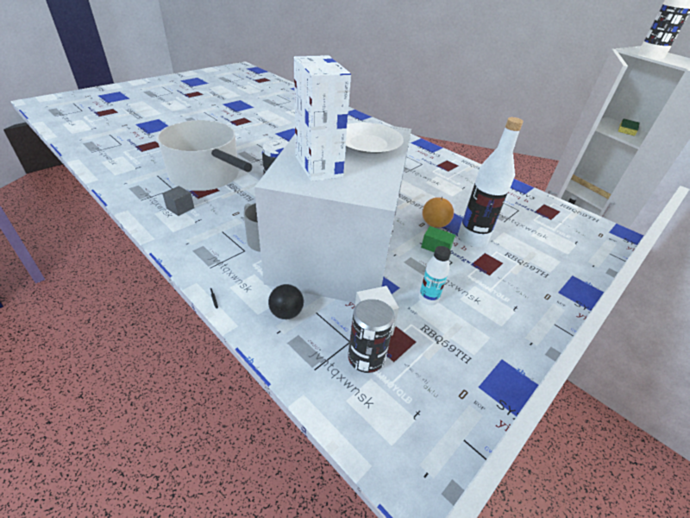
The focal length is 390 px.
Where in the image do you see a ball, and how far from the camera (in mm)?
(285,301), 702 mm

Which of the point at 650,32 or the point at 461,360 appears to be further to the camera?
the point at 650,32

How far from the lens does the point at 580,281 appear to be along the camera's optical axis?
88.8 centimetres

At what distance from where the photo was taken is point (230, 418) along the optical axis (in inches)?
58.01

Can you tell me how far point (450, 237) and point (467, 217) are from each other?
0.232 feet

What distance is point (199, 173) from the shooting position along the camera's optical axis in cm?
102.6

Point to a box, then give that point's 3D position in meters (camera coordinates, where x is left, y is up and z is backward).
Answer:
(321, 116), at (0.037, 0.225, -0.614)

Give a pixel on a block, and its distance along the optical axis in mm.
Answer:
(436, 239), 904 mm

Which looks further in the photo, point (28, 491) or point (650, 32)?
point (650, 32)

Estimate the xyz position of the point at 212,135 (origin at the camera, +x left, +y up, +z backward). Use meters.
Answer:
(0.393, 0.365, -1.158)

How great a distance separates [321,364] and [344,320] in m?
0.108

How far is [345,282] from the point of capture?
2.489 ft

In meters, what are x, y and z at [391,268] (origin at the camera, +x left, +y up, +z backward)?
(-0.104, -0.020, -0.877)

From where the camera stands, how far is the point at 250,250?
0.888 metres

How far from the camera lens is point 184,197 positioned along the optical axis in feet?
3.132

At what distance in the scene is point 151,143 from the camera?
1.245 m

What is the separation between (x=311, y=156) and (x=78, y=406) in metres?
1.444

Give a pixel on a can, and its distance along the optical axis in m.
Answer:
[370, 335], 0.598 m

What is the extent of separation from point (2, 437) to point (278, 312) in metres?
1.371

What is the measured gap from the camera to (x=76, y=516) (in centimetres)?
120.8

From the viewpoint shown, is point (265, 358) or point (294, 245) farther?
point (294, 245)
